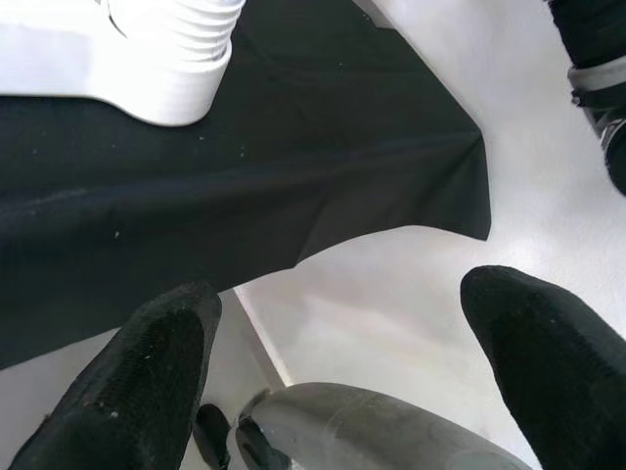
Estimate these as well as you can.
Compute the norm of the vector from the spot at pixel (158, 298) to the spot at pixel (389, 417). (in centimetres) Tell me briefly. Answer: About 27.6 cm apart.
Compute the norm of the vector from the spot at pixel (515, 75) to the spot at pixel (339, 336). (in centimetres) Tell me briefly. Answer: About 45.3 cm apart.
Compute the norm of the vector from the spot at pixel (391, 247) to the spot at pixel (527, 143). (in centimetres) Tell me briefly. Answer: About 20.7 cm apart.
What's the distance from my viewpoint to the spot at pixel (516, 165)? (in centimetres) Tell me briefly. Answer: Maybe 39.0 cm.
